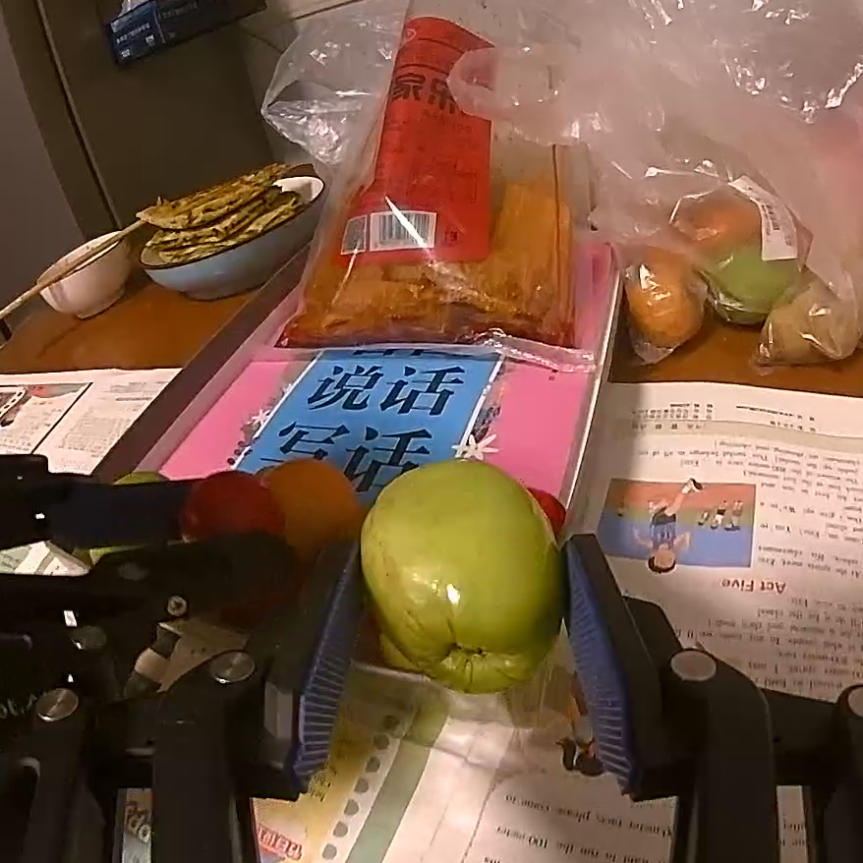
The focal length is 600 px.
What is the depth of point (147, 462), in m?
0.287
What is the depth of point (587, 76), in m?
0.265
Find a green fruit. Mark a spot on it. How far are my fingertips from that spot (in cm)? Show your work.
Where the fingertips would meet: at (471, 560), depth ≈ 12.9 cm
Green fruit: at (463, 573), depth ≈ 10.2 cm
Ahead = object depth - fingertip depth = 10.2 - 12.9 = -2.7 cm
Right of the fingertips ≈ -0.2 cm
Down from the fingertips ≈ -0.5 cm
Distance = √(ahead² + right² + down²) = √((-2.7)² + (-0.2)² + (-0.5)²) = 2.8 cm
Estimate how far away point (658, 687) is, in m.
0.074
